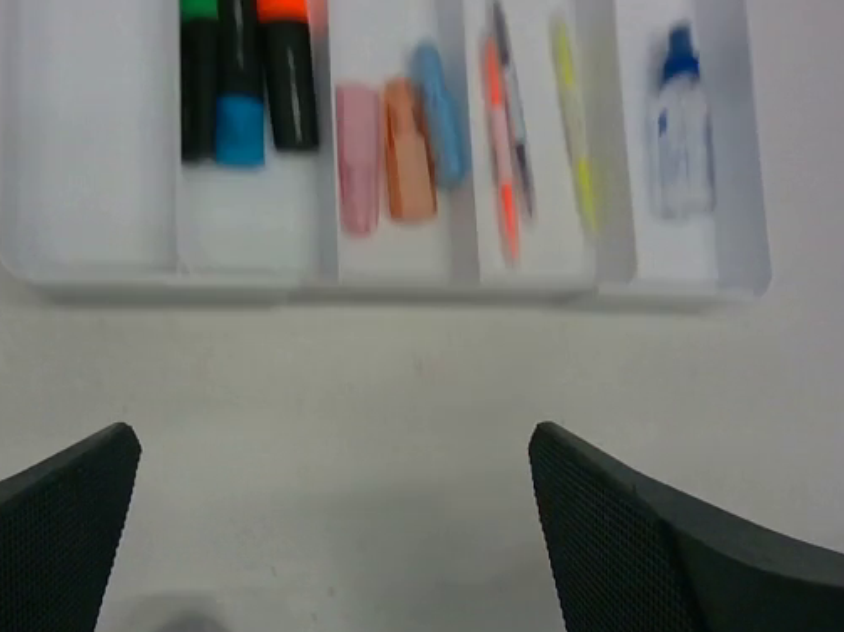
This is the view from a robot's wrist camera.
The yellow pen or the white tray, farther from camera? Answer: the yellow pen
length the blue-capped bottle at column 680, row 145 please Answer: 13.0 cm
